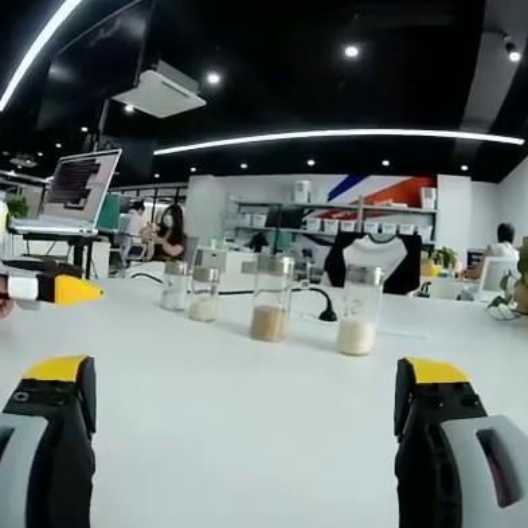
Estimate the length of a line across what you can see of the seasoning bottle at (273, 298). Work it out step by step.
Actual size ≈ 4.9 cm
Opposite edges: (254, 296), (289, 300)
Apparent size = sqrt((289 - 254)^2 + (300 - 296)^2) = 35 px
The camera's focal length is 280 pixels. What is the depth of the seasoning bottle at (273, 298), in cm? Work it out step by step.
Depth = focal length * actual size / apparent size = 280 * 4.9 / 35 = 39.2 cm
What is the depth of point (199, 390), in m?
0.220
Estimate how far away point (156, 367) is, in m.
0.251
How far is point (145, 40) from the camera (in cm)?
58.5
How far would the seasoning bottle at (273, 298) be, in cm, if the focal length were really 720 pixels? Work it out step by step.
Depth = focal length * actual size / apparent size = 720 * 4.9 / 35 = 100.8 cm
